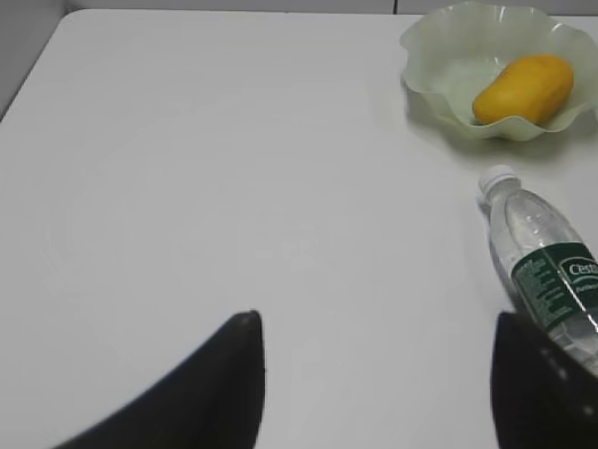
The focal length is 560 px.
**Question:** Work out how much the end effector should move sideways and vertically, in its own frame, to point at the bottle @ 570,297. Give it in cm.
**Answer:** 12.9 cm to the right and 11.2 cm down.

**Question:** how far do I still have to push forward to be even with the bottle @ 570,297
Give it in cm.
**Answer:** ~21.9 cm.

